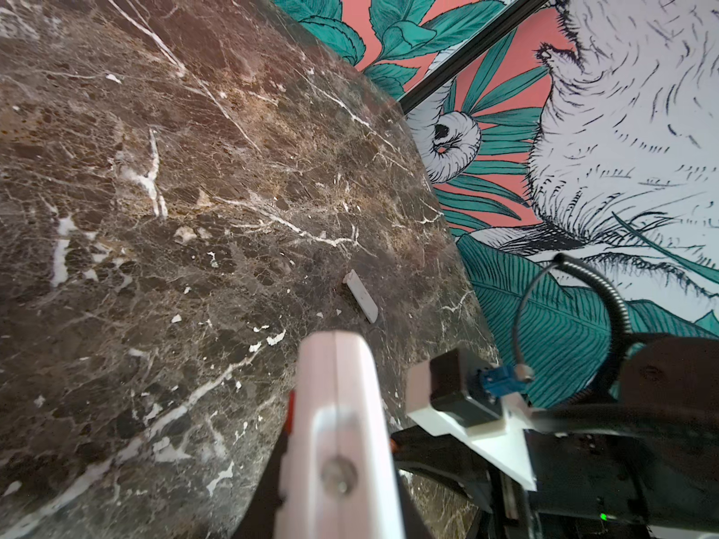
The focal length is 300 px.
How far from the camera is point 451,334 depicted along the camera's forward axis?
0.516 meters

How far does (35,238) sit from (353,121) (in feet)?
1.513

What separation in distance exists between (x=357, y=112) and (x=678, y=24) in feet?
1.838

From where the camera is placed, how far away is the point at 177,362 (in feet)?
0.587

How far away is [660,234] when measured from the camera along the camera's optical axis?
1.930ft

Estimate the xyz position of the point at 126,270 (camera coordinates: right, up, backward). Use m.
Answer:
(-0.144, -0.001, -0.172)

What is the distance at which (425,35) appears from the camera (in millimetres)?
664

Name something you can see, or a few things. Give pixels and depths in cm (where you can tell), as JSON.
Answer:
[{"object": "remote control", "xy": [338, 410]}, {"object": "small white flat cover", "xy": [360, 295], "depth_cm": 34.4}]

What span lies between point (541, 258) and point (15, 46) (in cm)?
80.1

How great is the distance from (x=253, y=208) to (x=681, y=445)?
289mm

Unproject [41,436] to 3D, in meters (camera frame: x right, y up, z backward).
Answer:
(-0.144, -0.071, -0.124)

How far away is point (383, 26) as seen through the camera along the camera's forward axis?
60.5cm

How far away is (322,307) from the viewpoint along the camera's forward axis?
0.298 metres

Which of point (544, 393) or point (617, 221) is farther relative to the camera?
point (544, 393)

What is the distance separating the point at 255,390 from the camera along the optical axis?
0.702 feet

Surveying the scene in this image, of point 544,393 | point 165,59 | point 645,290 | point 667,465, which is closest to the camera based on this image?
point 667,465

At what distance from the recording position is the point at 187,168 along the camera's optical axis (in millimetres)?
228

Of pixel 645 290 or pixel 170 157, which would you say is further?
pixel 645 290
